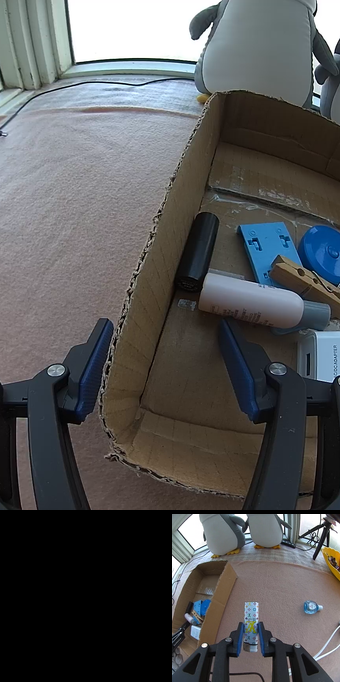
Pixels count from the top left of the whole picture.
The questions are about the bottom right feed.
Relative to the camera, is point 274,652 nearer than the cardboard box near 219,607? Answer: yes
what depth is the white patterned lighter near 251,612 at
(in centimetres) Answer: 11.6 cm
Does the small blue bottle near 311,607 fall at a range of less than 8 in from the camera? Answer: yes
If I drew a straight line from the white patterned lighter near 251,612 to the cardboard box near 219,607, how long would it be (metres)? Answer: 0.091 m
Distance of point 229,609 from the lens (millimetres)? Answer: 194 mm
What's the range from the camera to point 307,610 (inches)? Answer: 6.0 in
